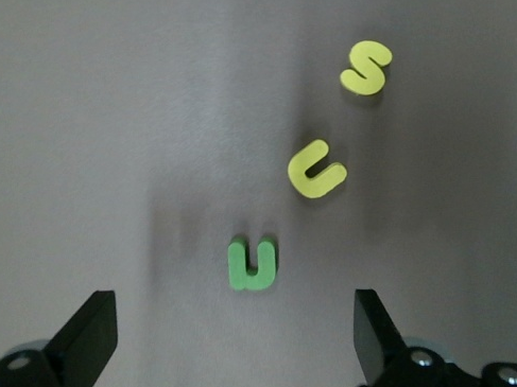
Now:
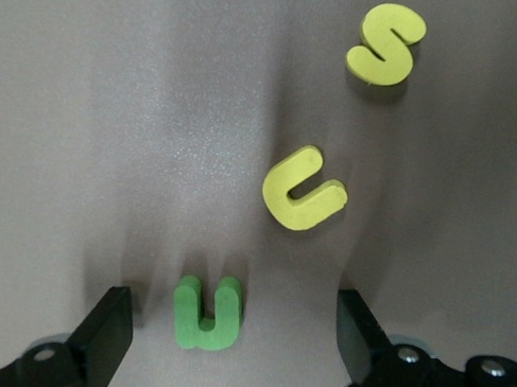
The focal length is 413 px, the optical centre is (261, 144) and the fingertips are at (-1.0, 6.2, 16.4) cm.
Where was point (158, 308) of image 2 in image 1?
[216, 260]
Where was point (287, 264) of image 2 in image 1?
[307, 224]
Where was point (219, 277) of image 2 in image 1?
[259, 236]
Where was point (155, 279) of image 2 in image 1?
[213, 238]
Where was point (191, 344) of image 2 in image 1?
[241, 286]
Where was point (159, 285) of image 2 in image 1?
[216, 242]
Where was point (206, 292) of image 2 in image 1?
[250, 248]
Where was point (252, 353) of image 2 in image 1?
[285, 292]
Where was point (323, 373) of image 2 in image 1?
[338, 306]
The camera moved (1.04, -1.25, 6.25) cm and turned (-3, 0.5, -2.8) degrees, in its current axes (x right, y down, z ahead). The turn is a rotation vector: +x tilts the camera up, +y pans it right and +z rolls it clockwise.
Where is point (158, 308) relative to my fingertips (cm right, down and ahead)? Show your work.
Same point in image 1: (216, 260)
Lens distortion: small
Corrected for the turn = (216, 260) rotated by (3, -0.5, 2.8) degrees = (208, 235)
Parallax in y = 235 - 308 = -73 px
Pixels from centre = 235 - 144 = 91 px
Depth = (focal length × move down - pixels from centre × move ahead) / parallax = (413 × (-1.25) - 91 × 6.25) / (-73) = (-516.25 - 568.75) / (-73) = -1085 / (-73) = 14.9 cm
Right of the camera = (x - centre x) × depth / focal length = (158 - 261) × 14.9 / 413 = -3.7 cm
Down from the camera = (y - centre y) × depth / focal length = (308 - 144) × 14.9 / 413 = 5.9 cm
Offset = (right, down, depth) - fingertips = (-3.7, 5.9, 14.9) - (-1.0, 6.2, 16.4) = (-2.7, -0.3, -1.5) cm
If I closed now, would that point be between the fingertips? maybe
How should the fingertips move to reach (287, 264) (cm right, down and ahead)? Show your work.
Same point in image 1: (307, 224)
Lens distortion: small
Corrected for the turn = (307, 224) rotated by (3, -0.5, 2.8) degrees = (300, 204)
Parallax in y = 204 - 264 = -60 px
Pixels from centre = 204 - 144 = 60 px
Depth = (focal length × move down - pixels from centre × move ahead) / parallax = (413 × (-1.25) - 60 × 6.25) / (-60) = (-516.25 - 375) / (-60) = -891.25 / (-60) = 14.9 cm
Right of the camera = (x - centre x) × depth / focal length = (287 - 261) × 14.9 / 413 = 0.9 cm
Down from the camera = (y - centre y) × depth / focal length = (264 - 144) × 14.9 / 413 = 4.3 cm
Offset = (right, down, depth) - fingertips = (0.9, 4.3, 14.9) - (-1.0, 6.2, 16.4) = (1.9, -1.9, -1.5) cm
If I closed now, would that point be between the fingertips? no
